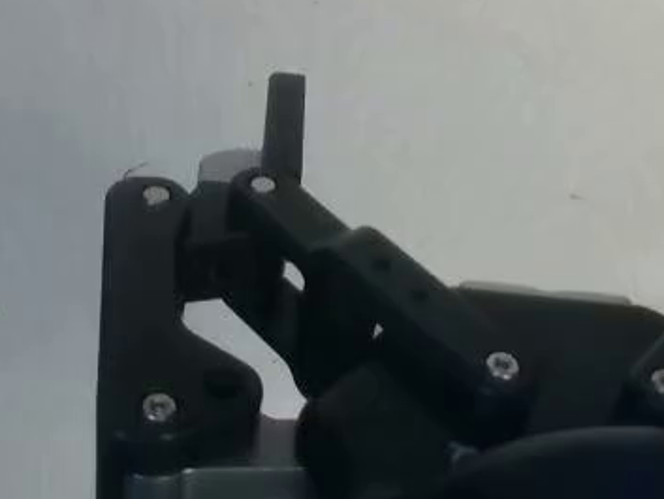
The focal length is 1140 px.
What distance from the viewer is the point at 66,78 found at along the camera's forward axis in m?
0.541

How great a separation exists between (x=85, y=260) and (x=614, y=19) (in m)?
0.295

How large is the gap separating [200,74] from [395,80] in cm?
9.2

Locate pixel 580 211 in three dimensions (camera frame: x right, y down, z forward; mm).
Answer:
(129, -20, 594)

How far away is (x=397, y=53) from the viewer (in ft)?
1.755

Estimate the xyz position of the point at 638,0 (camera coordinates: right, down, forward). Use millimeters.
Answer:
(139, -112, 521)

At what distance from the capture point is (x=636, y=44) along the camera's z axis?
1.752 ft

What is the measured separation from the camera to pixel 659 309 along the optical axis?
0.635 meters

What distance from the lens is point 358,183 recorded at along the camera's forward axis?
0.580m

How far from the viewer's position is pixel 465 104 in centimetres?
55.2

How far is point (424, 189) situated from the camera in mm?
583

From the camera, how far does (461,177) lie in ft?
1.902

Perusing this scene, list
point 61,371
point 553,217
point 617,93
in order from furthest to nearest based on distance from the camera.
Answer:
point 61,371 → point 553,217 → point 617,93

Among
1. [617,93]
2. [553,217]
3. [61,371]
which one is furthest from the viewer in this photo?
[61,371]

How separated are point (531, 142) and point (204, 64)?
0.164m

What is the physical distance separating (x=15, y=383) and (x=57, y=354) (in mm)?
35

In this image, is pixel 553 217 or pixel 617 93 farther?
pixel 553 217

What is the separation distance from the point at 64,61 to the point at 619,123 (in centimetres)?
26.7

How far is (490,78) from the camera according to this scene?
0.544 meters

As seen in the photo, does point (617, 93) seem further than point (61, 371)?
No

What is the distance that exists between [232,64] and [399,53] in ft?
0.257

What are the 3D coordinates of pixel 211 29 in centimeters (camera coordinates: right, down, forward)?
(-5.5, -10.0, 52.6)
